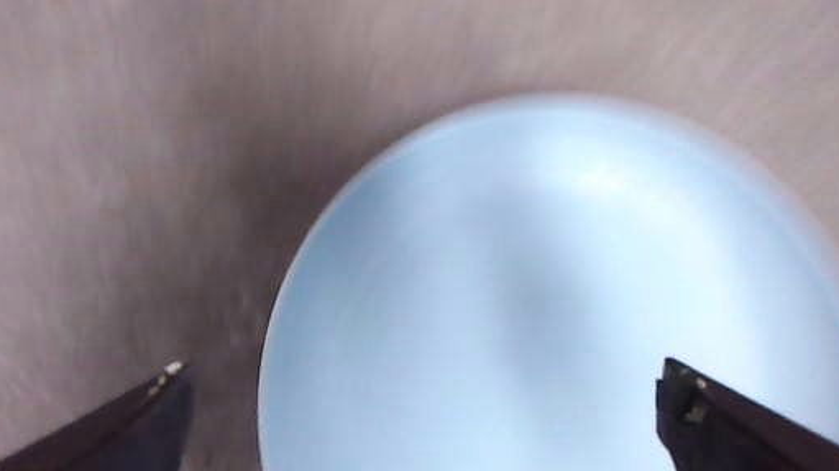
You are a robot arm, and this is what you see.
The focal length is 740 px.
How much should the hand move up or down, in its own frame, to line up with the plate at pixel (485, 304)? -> down: 0.042 m
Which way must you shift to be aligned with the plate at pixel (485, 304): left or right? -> right
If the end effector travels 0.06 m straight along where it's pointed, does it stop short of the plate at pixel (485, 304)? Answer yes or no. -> yes
